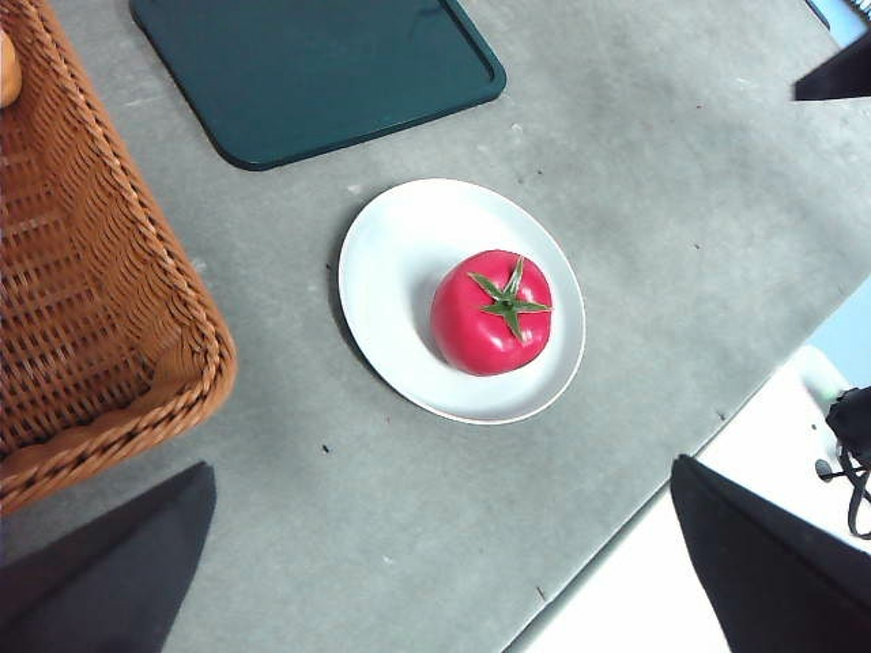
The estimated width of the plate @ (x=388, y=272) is 0.189 m.
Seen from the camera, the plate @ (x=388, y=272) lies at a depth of 0.430 m.
